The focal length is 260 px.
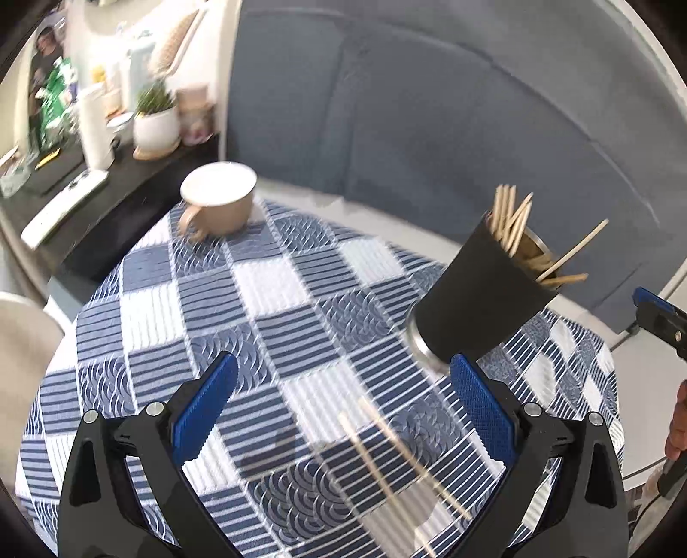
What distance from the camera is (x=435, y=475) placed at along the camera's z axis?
7.83 inches

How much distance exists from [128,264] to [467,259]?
0.390 m

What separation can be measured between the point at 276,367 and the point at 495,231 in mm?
256

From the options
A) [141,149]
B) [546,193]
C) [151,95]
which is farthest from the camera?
[546,193]

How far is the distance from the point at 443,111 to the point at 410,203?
166mm

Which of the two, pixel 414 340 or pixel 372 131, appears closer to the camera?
pixel 414 340

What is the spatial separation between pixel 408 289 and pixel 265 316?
7.56 inches

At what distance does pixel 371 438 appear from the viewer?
216mm

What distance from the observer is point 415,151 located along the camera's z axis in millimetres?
354

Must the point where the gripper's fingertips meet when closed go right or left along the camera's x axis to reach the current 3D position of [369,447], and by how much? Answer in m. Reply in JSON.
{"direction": "right", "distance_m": 0.026}

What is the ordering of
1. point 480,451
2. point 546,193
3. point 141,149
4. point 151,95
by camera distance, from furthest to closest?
1. point 546,193
2. point 141,149
3. point 151,95
4. point 480,451

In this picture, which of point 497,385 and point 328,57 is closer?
point 497,385

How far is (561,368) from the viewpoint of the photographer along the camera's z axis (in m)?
0.329

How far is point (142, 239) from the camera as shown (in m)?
0.287

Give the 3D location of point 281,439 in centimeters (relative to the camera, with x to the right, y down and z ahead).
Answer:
(-5.4, 14.1, 19.7)

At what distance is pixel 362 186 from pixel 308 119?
0.144 meters

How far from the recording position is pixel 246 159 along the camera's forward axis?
424 mm

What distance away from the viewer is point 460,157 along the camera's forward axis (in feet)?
1.110

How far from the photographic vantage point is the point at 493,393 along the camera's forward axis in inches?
2.97

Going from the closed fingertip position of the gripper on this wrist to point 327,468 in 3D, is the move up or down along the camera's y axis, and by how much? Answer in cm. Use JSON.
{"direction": "down", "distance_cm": 13.2}

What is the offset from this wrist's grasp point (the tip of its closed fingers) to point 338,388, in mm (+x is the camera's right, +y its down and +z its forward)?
(-4, 72, 112)

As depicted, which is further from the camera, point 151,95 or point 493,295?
point 151,95

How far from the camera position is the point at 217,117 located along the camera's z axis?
1.204ft

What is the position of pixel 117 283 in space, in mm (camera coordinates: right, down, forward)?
(-276, 6, 236)

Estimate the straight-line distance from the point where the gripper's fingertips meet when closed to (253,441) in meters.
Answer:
0.143

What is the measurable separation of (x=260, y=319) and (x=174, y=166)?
0.279 meters

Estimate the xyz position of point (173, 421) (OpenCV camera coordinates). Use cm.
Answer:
(-5.2, 4.4, 6.0)
